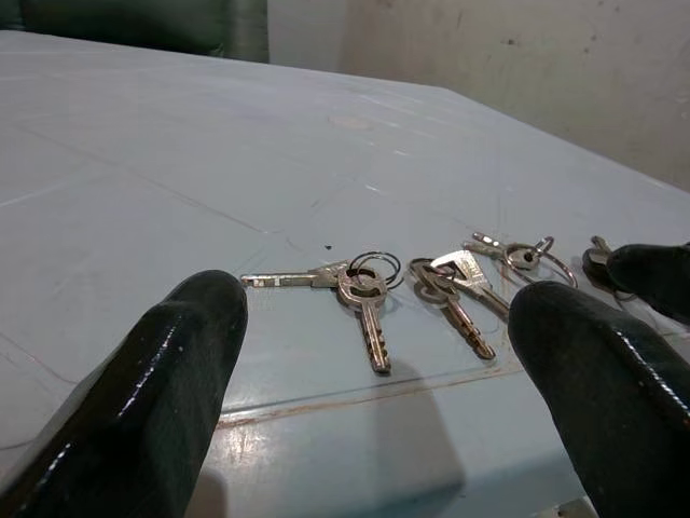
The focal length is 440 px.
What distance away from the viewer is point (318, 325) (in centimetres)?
16.4

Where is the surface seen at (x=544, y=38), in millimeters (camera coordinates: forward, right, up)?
(946, 414, 472)

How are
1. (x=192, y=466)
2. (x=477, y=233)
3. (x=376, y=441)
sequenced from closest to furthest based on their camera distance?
(x=192, y=466) → (x=376, y=441) → (x=477, y=233)

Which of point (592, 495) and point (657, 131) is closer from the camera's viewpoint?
point (592, 495)

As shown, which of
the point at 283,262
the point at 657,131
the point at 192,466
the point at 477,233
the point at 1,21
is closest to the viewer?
the point at 192,466

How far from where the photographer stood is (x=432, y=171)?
372 mm

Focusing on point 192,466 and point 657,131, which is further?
point 657,131

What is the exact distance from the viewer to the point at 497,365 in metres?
0.164

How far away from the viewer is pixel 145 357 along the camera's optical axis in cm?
6.5

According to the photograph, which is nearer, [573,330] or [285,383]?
[573,330]

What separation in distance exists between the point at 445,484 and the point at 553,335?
5.8 cm

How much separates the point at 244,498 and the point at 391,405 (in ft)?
0.171

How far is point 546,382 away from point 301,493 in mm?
64

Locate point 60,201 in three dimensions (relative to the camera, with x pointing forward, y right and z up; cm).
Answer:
(20.9, -13.9, 2.7)

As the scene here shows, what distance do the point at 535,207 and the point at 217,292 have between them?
0.302 metres

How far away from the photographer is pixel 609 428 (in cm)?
7.0

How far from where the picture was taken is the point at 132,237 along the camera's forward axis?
0.194 meters

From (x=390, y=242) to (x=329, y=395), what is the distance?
0.118 meters

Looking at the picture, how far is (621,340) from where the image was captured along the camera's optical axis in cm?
6.9

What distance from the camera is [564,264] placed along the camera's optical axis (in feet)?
0.838

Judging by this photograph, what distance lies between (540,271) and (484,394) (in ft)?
0.390

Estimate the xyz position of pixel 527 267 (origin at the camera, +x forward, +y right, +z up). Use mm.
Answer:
(242, 96, -5)

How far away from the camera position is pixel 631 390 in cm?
6.6
